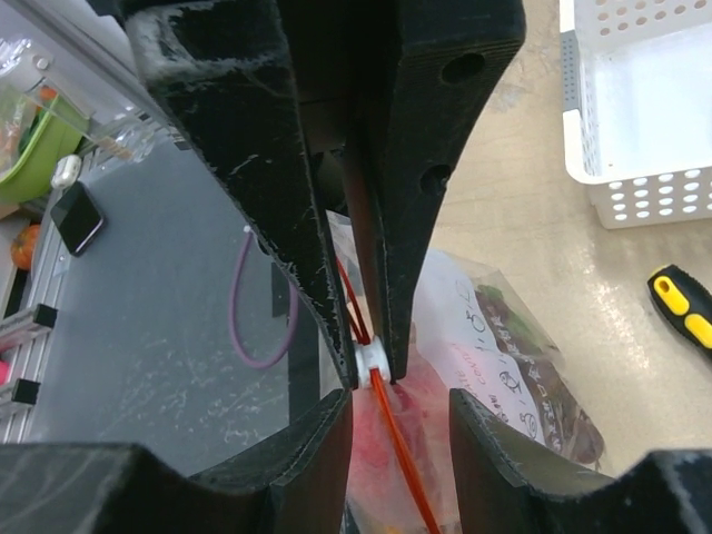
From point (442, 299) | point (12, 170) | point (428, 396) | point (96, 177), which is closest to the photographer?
point (428, 396)

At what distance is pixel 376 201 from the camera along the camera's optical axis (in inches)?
4.60

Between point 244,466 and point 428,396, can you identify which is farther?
point 428,396

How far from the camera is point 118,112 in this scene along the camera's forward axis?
31.48 inches

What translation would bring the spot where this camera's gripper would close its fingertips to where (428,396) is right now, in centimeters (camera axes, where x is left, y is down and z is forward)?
(-1.3, 0.7, 1.9)

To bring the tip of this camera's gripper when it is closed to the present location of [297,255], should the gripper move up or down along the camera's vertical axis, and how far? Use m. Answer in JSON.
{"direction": "up", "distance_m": 0.041}

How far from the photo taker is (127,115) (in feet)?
2.669

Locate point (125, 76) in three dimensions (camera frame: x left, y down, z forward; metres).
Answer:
(0.318, -0.264, 0.702)

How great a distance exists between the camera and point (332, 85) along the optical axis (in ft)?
0.364

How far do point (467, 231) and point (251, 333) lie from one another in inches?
9.60

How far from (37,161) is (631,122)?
3.404 ft

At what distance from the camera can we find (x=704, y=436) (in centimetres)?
27.6

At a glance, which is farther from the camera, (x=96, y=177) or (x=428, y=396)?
(x=96, y=177)

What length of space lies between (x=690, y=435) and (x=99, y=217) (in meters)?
0.786

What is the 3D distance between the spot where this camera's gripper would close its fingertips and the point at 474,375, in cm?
5.1

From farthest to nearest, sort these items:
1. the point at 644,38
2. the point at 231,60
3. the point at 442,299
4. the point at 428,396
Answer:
the point at 644,38 → the point at 442,299 → the point at 428,396 → the point at 231,60

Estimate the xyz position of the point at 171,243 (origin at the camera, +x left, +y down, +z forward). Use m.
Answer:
(0.237, -0.031, 0.653)

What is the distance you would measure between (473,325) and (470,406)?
3.72 inches

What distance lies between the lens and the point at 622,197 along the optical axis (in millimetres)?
312

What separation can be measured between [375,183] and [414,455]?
0.283 ft

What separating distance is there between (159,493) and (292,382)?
1.400 ft

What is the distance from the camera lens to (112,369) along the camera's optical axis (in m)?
0.604

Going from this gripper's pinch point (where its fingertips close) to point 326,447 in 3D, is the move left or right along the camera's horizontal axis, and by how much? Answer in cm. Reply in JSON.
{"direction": "left", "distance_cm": 1.8}

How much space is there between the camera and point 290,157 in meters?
0.092

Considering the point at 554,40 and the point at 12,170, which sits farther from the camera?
the point at 12,170

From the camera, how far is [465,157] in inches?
18.49

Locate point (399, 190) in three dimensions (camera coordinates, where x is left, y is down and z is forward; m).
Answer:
(-0.010, -0.017, 0.109)
